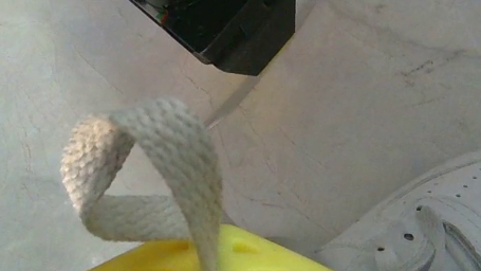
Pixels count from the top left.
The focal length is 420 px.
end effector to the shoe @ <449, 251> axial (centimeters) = 5
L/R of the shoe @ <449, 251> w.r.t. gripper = right
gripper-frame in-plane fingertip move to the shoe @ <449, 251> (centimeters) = 10 right, then 6 down
